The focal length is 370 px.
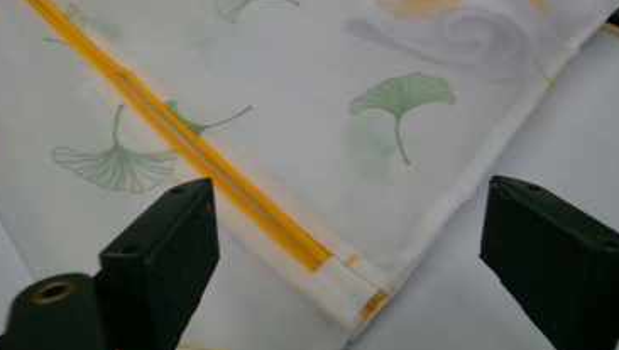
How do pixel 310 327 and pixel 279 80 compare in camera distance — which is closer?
pixel 310 327

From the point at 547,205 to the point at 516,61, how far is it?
206 mm

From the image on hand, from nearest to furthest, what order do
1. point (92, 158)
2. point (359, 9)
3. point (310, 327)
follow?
point (310, 327) < point (92, 158) < point (359, 9)

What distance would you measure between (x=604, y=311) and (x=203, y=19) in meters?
0.292

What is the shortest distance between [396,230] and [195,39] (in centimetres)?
19.6

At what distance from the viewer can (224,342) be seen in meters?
0.144

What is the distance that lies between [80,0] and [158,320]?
0.302 m

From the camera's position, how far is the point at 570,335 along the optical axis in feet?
0.230

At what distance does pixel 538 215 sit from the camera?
7.7cm

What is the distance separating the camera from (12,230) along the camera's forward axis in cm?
16.6

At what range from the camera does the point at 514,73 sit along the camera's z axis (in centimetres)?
23.9

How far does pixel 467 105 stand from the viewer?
231 millimetres

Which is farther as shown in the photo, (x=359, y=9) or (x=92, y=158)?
(x=359, y=9)

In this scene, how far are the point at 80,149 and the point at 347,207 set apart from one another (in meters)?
0.144

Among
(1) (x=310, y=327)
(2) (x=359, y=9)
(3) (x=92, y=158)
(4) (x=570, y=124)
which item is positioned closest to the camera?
(1) (x=310, y=327)

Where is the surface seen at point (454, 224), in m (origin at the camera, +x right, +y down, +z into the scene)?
(0.074, 0.025, 0.187)

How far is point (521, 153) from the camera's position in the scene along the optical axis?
22.0 cm

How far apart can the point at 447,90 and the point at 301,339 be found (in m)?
0.176

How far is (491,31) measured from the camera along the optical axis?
25.8cm

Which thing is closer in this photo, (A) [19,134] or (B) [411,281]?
(B) [411,281]

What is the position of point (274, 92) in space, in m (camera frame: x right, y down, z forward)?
(-0.022, -0.053, 0.236)

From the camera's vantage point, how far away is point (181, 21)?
27.6 centimetres

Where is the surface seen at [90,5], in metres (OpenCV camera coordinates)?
(-0.164, -0.127, 0.277)
